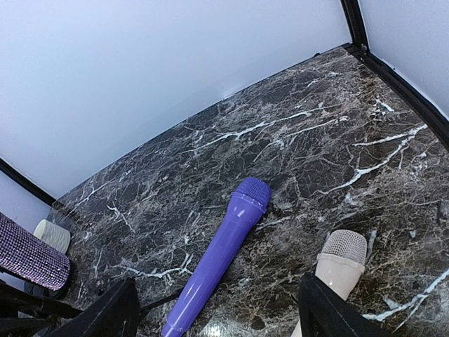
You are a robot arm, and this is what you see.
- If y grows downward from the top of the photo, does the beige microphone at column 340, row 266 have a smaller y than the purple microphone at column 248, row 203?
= no
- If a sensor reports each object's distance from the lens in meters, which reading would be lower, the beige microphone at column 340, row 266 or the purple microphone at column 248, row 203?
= the beige microphone
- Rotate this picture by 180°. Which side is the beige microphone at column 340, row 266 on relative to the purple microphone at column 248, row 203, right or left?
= left
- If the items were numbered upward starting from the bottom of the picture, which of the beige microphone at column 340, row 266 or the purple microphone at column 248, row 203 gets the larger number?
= the purple microphone
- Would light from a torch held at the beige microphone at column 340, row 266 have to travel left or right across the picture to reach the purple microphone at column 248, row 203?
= left
